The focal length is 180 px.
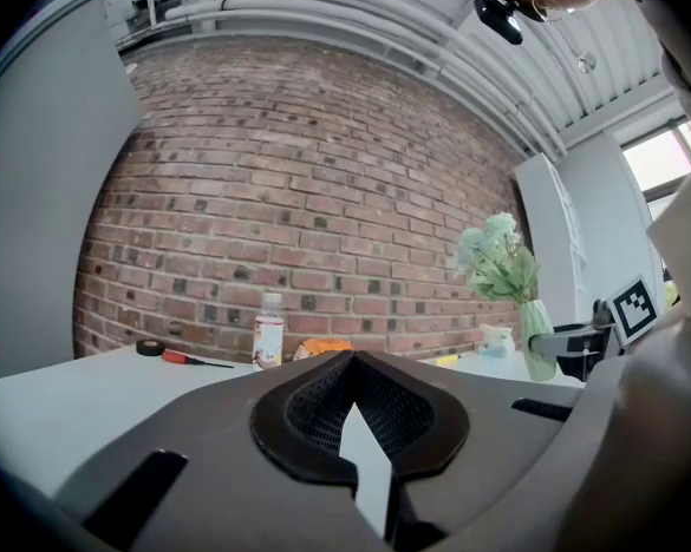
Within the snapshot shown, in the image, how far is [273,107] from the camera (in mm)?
491

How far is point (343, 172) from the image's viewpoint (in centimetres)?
54.3

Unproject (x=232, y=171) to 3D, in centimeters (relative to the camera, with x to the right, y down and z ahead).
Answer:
(-34.6, -31.2, 44.1)

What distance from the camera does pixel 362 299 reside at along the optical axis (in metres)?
0.518

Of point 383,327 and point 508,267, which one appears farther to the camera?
point 383,327

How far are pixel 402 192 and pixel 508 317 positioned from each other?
84.5 cm

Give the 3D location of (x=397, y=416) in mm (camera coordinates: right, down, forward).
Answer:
(23, 66, 70)

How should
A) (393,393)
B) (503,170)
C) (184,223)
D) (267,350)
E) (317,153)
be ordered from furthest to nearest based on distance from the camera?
(503,170), (317,153), (184,223), (267,350), (393,393)

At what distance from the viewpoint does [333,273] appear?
0.503m

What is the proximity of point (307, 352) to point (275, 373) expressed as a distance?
13.20 inches

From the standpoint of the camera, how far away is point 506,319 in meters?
0.725

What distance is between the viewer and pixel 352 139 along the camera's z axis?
56.7cm

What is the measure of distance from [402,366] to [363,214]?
0.521 m

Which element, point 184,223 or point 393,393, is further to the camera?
point 184,223

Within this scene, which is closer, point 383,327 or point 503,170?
point 383,327

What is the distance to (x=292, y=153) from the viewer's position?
0.499 metres

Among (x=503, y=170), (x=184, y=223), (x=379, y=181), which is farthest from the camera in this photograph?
(x=503, y=170)

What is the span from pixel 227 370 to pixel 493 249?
1.837ft

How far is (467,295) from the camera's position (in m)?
0.646

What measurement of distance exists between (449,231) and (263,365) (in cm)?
76.2

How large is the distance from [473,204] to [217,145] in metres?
1.093

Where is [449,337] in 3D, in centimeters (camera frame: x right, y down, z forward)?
(38.6, 23.7, 59.9)

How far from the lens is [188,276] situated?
389mm
